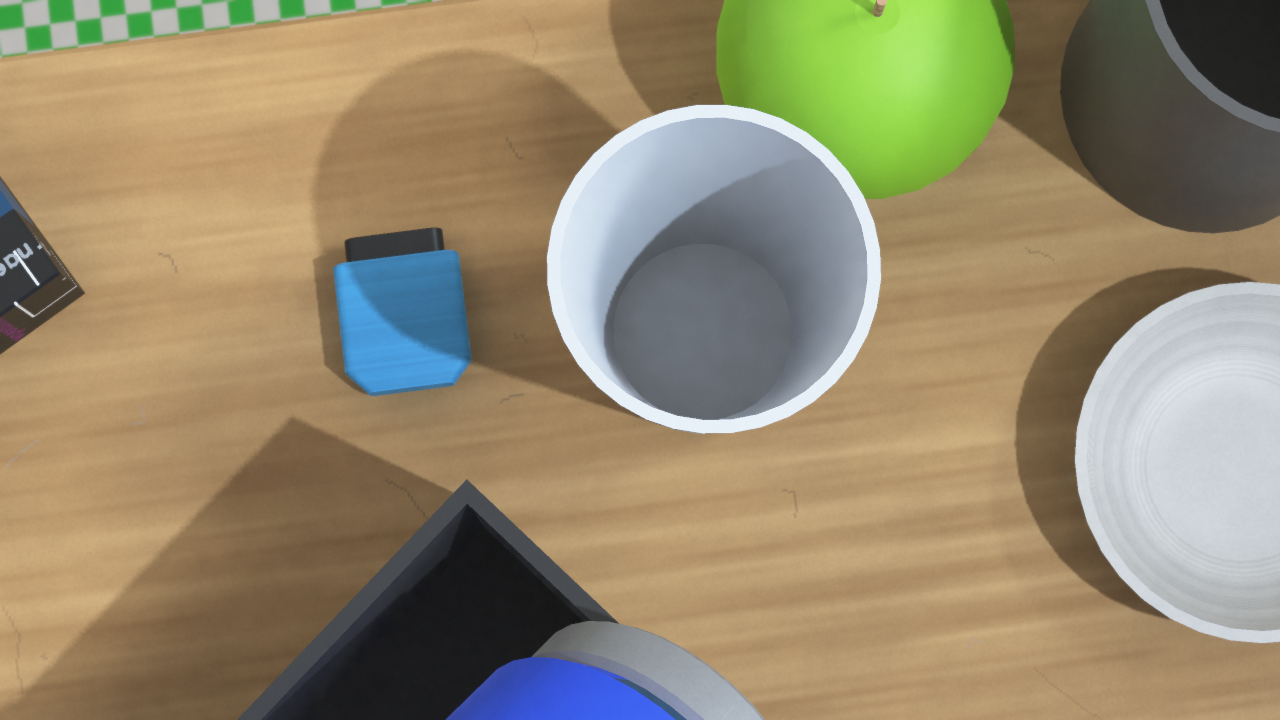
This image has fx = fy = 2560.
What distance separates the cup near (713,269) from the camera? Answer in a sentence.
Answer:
It's about 67.2 centimetres away.
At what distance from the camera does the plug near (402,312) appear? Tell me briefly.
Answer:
Estimated at 66.3 centimetres.
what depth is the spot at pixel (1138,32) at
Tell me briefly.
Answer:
Looks like 58.7 centimetres.
